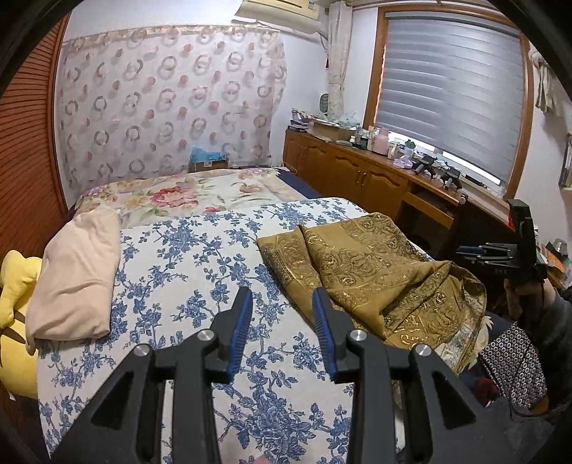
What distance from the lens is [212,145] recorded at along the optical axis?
1.934m

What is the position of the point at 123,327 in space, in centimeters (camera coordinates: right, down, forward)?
(-18.4, 10.3, 18.6)

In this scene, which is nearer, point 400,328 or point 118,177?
point 400,328

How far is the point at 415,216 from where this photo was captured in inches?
58.31

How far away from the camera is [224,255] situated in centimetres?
32.5

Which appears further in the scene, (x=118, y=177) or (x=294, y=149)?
(x=294, y=149)

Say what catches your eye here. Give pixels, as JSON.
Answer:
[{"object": "cream garment", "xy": [75, 278]}]

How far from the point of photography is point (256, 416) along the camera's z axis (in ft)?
0.474

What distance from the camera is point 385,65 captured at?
144.5cm

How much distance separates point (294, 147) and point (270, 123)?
0.368 m

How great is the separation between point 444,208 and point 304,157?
4.688 ft

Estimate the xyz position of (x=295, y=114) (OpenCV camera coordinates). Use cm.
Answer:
(12.8, -133.3, 212.7)

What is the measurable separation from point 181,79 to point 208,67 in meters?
0.264

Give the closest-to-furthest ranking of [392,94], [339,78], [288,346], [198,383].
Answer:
[198,383] < [288,346] < [392,94] < [339,78]

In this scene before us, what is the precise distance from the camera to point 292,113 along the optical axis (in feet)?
7.168

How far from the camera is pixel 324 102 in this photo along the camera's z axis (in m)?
2.134

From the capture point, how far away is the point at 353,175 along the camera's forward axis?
1625 mm

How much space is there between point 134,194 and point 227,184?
1.910 feet
